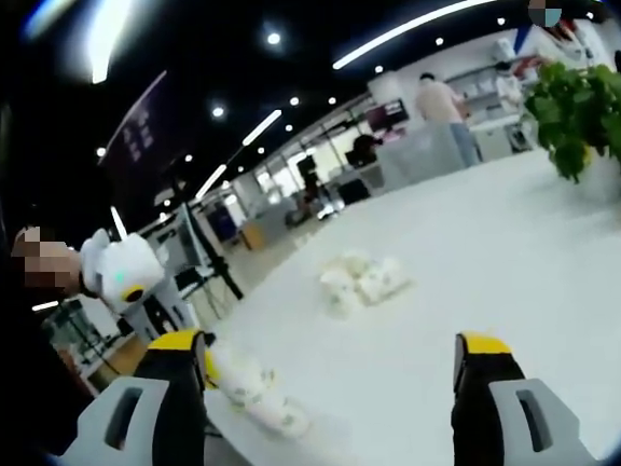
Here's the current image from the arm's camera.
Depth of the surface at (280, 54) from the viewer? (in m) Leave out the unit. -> 2.68
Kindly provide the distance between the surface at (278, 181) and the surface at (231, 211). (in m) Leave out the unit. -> 1.35
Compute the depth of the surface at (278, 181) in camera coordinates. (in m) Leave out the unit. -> 5.34
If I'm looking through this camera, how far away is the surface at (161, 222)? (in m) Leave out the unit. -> 5.15
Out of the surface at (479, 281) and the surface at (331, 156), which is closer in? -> surface at (479, 281)
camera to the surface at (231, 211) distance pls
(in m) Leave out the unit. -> 5.28
